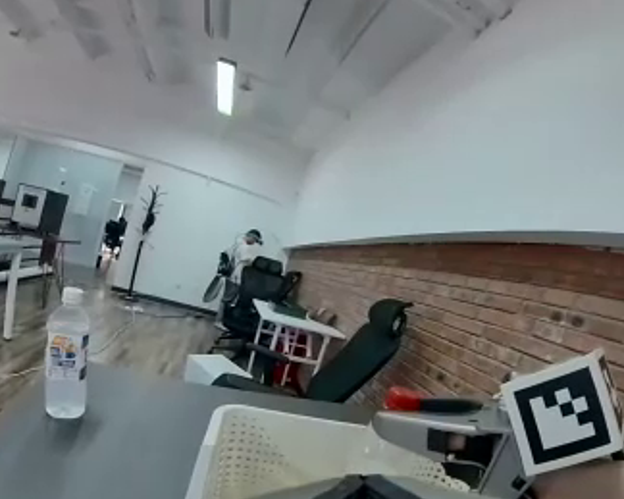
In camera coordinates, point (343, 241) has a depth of 235.4 centimetres.
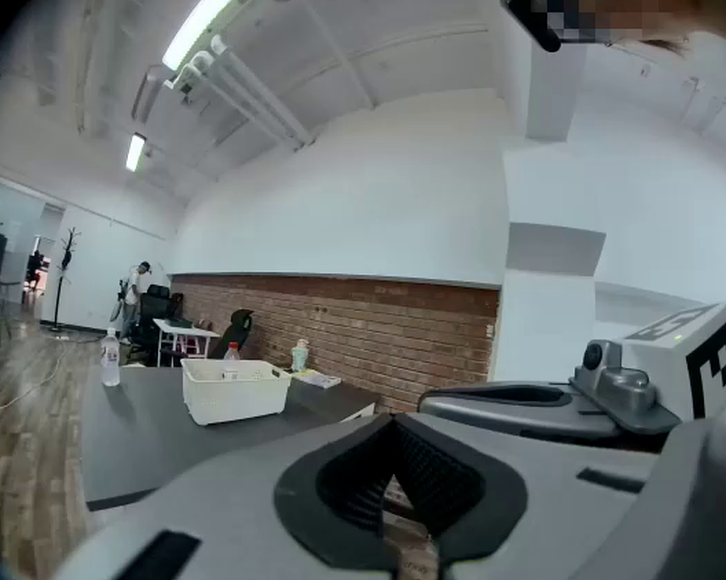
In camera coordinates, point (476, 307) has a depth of 99.7 centimetres.
